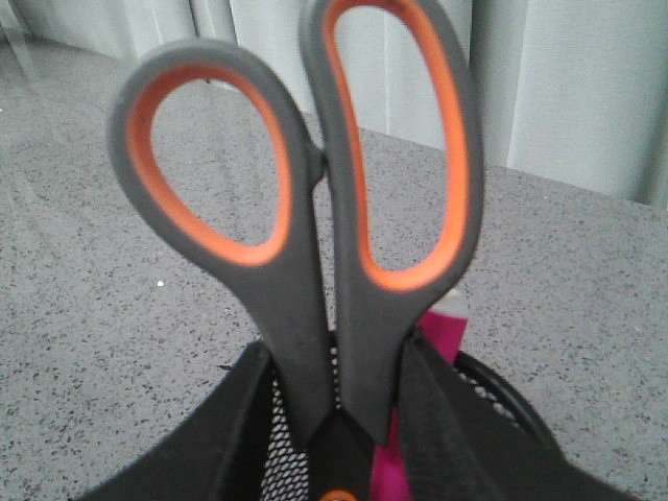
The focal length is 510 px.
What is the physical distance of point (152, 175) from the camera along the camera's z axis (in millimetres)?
93

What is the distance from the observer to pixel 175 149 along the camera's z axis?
1.579 ft

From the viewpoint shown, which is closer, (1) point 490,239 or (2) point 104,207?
(1) point 490,239

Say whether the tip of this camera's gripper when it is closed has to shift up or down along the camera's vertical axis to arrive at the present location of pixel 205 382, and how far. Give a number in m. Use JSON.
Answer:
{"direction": "down", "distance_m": 0.039}

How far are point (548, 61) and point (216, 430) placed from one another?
34.8cm

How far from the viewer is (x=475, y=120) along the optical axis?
0.093 meters

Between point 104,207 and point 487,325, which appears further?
point 104,207

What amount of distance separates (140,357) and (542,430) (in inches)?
8.43

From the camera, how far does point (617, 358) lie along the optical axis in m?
0.252

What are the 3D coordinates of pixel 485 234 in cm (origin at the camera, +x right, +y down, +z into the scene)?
(9.9, -0.4, 34.2)

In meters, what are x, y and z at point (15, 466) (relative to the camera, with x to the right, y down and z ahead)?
(-0.140, 0.098, 0.222)

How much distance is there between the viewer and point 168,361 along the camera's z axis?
0.267m

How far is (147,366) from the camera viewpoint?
10.42 inches

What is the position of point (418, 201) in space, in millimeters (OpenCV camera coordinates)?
(60, -28, 382)

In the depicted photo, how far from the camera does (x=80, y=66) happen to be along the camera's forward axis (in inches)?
28.31

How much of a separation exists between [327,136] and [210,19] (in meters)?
0.547

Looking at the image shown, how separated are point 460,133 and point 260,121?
0.455 meters

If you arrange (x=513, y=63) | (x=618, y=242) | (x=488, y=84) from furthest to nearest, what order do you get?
(x=488, y=84) → (x=513, y=63) → (x=618, y=242)

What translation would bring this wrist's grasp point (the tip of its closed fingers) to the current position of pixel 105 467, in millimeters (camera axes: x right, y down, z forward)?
(-100, 65, 103)

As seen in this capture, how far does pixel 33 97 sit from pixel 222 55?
2.153ft

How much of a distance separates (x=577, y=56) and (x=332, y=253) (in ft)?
0.674

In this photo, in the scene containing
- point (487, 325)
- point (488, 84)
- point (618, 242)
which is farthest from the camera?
point (488, 84)

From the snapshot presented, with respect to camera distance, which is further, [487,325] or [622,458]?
[487,325]

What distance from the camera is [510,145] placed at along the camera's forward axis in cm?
40.5

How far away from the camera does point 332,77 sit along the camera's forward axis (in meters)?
0.089

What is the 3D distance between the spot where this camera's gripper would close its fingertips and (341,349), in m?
0.014

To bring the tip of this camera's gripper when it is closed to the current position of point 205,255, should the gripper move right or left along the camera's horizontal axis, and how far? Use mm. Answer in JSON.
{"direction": "left", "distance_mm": 25}
